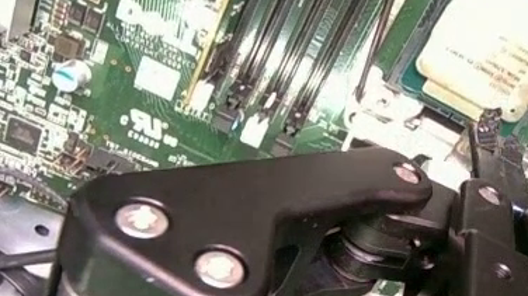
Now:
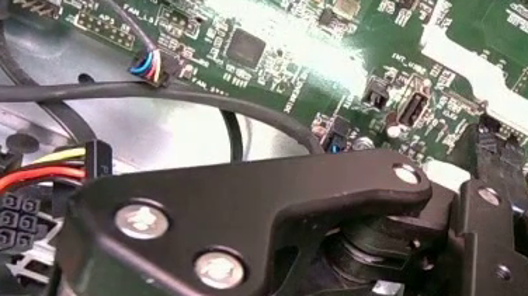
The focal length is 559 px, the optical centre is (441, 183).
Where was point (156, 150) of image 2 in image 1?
hidden
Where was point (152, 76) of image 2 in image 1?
hidden
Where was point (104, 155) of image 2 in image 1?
out of view
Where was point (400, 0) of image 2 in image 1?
hidden
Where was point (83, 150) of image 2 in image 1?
out of view
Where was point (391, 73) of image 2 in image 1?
hidden
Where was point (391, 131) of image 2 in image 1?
hidden
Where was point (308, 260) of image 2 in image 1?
on the gripper
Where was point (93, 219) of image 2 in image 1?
on the gripper
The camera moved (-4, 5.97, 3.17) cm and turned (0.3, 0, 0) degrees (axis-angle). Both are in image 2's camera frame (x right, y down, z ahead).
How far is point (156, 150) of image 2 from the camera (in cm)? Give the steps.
In image 1: hidden, so can't triangulate
Depth ≈ 22.2 cm
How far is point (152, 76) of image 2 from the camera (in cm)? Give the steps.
In image 1: hidden, so can't triangulate
Depth ≈ 17.4 cm
